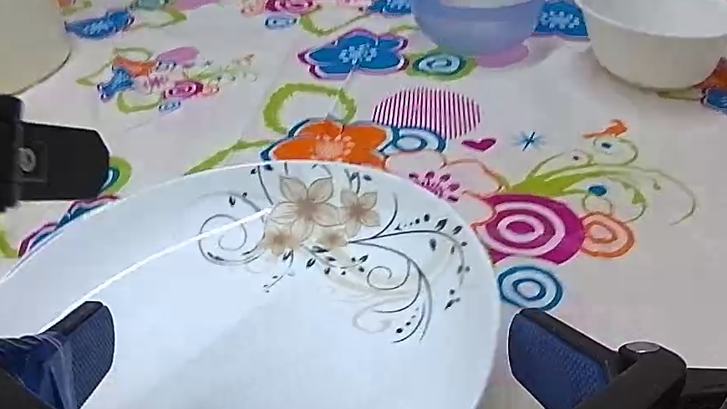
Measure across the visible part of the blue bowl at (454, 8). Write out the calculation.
True size ≈ 8.4 cm
Opposite edges: (412, 10), (541, 10)
Size in the image = 541 - 412 = 129 px
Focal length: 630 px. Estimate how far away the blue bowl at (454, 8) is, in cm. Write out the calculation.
Depth = focal length * true size / size in the image = 630 * 8.4 / 129 = 41.0 cm
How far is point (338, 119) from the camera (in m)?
0.36
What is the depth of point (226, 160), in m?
0.33
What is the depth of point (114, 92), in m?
0.43
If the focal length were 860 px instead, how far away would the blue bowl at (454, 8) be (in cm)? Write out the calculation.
Depth = focal length * true size / size in the image = 860 * 8.4 / 129 = 56.0 cm
